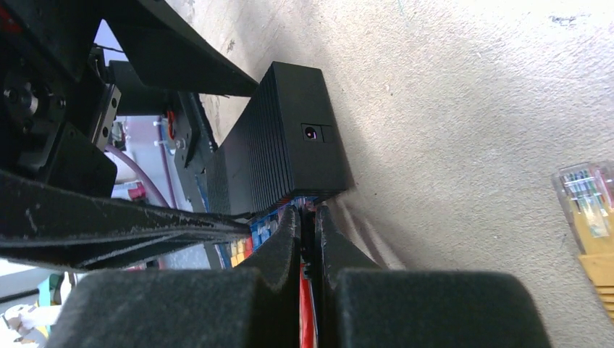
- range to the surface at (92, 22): 14.9 centimeters.
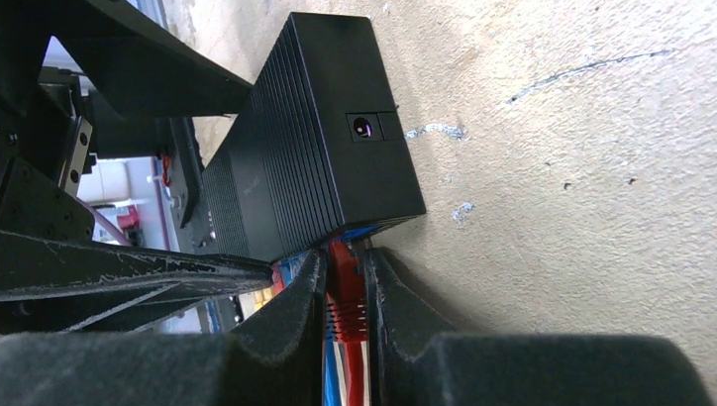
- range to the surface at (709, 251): 7.1 centimeters.
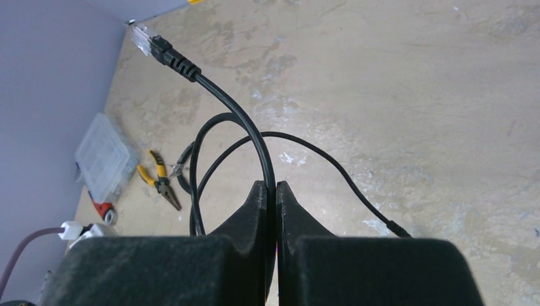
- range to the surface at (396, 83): 35.4 centimeters.
